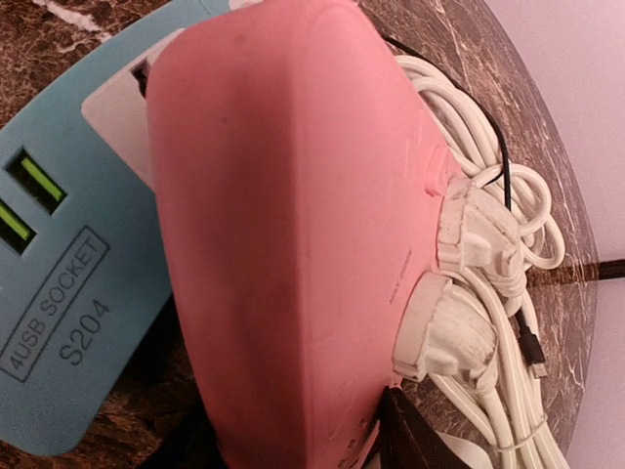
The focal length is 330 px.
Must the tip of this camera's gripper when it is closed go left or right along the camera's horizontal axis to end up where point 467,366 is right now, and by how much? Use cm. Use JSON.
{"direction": "right", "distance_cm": 4.4}

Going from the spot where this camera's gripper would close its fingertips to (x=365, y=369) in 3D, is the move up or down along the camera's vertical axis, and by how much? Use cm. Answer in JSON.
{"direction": "up", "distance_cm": 2.3}

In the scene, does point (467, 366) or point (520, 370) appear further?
point (520, 370)

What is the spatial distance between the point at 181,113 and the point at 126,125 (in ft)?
0.08

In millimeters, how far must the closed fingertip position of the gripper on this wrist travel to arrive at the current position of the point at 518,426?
95

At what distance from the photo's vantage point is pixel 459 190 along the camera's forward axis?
97 millimetres

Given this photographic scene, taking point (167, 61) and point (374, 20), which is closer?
point (167, 61)

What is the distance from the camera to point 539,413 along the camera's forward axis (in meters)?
0.11

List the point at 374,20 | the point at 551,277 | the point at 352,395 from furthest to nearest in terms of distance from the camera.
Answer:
the point at 551,277
the point at 374,20
the point at 352,395

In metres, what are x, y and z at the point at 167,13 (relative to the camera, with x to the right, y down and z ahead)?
(-0.033, -0.054, 0.064)

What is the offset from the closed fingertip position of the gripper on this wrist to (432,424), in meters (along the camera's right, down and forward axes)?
(0.070, 0.051, 0.060)

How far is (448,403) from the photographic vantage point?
16.2 cm

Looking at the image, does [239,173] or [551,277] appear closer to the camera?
[239,173]

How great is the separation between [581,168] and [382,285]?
0.64m

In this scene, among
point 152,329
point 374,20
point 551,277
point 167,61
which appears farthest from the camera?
point 551,277

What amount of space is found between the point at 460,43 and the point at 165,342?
0.32m

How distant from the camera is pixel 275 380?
0.05m

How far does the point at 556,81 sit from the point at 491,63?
0.23 metres

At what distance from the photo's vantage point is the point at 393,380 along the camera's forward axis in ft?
0.28

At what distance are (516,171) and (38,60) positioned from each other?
222 millimetres

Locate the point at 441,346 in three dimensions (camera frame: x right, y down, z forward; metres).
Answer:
(0.036, 0.029, 0.078)

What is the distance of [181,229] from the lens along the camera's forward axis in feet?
0.16

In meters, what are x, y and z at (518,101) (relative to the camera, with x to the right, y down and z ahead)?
(0.249, -0.155, 0.312)

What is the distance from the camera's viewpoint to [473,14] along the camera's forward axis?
29.8cm

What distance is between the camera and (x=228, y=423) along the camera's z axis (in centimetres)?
6.2

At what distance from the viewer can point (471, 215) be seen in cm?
9.4
